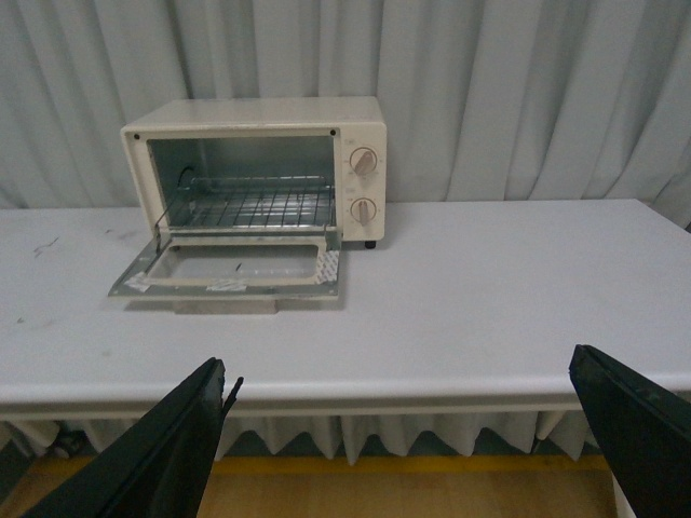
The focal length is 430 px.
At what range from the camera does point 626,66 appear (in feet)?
2.35

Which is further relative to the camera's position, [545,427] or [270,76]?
[545,427]

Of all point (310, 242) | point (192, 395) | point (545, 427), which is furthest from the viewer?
point (545, 427)

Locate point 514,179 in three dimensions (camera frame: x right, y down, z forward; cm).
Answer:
(32.2, -16.2, 82.0)

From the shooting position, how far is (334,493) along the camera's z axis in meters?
1.03

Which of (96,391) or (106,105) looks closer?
(96,391)

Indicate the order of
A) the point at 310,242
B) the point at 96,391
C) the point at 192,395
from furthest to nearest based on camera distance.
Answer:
1. the point at 310,242
2. the point at 96,391
3. the point at 192,395

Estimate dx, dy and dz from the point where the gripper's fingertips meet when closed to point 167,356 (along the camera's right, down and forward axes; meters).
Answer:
(-0.211, 0.083, 0.389)

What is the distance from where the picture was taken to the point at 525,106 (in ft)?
2.46

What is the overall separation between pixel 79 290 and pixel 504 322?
1.887 ft

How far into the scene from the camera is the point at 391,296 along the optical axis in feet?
1.91

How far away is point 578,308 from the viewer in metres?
0.55

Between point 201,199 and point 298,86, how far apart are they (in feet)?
0.86

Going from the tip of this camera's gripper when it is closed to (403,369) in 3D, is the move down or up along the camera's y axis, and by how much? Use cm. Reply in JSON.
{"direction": "down", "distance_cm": 9.2}

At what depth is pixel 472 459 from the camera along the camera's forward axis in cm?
109.9

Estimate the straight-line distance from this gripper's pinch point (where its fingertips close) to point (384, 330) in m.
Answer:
0.42

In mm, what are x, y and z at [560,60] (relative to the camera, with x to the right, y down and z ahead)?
(365, -346, 724)

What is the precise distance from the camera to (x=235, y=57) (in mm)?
709

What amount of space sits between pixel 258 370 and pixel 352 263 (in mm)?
248

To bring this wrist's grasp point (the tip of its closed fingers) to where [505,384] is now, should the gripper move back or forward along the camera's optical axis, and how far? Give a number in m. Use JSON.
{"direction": "forward", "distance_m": 0.344}

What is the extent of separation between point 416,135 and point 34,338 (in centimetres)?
63.8

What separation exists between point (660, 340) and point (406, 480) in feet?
2.44

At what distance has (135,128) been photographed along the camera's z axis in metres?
0.60

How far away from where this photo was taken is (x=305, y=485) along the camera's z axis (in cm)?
105.1

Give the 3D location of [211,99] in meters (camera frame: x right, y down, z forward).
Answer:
(-0.228, -0.278, 0.723)

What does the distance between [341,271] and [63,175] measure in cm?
59.3
